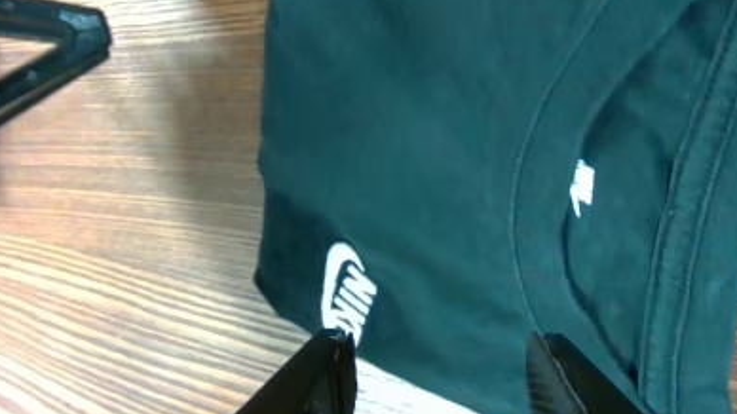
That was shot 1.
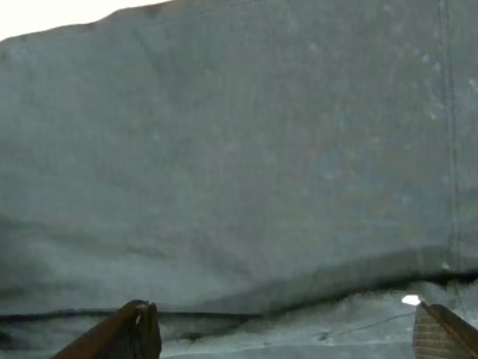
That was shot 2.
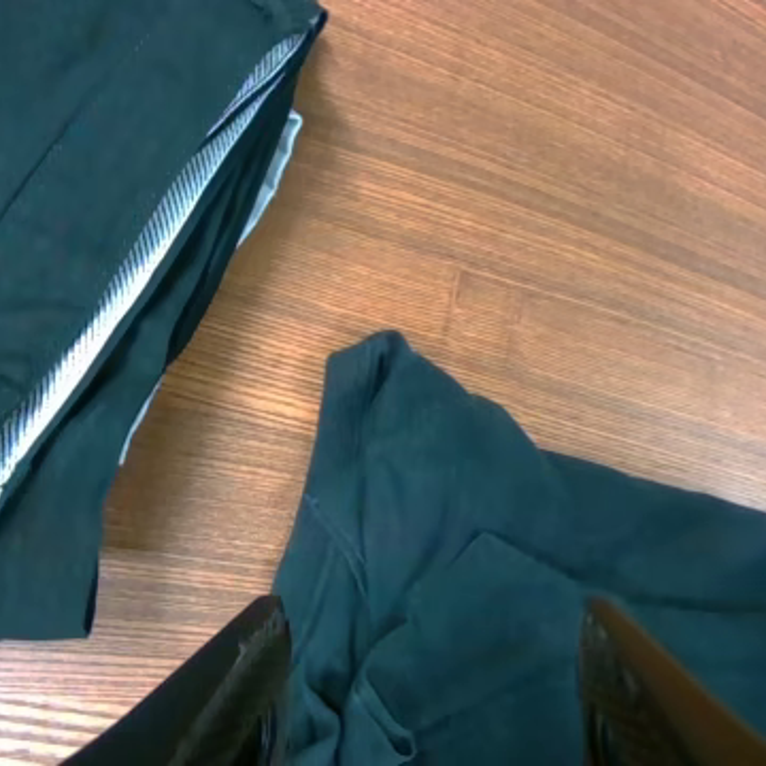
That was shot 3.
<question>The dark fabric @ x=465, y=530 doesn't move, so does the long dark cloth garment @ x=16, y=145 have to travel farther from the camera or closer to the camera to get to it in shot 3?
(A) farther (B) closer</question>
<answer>A</answer>
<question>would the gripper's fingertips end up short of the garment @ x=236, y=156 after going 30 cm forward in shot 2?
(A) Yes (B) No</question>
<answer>B</answer>
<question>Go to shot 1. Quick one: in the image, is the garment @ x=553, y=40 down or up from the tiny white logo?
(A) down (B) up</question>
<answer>B</answer>
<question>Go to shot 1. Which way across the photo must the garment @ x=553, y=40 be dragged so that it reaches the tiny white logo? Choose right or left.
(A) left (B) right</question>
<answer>A</answer>
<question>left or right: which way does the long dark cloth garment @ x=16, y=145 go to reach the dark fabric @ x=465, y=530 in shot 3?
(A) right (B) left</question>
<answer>A</answer>
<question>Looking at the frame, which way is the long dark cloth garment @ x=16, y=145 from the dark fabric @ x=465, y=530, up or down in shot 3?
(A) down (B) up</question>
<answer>B</answer>
